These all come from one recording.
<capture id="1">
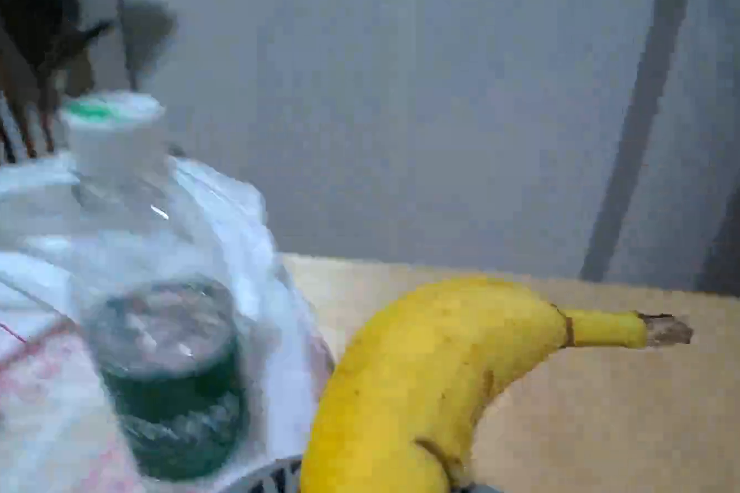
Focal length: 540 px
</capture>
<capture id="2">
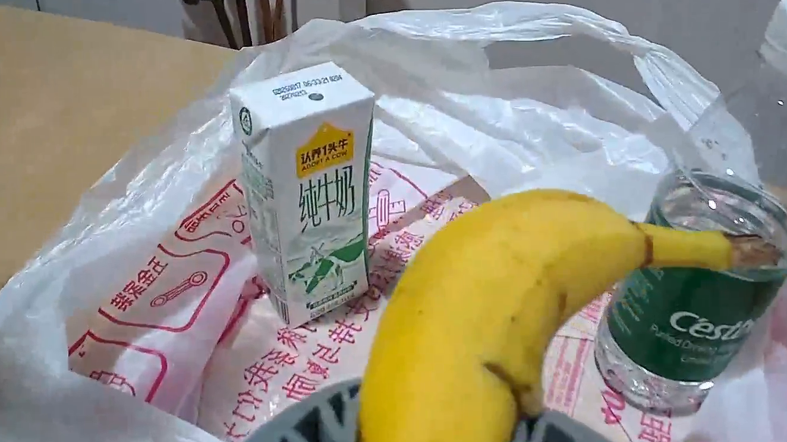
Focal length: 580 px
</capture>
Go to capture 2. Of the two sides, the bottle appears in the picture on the right.
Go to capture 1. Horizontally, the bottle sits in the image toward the left.
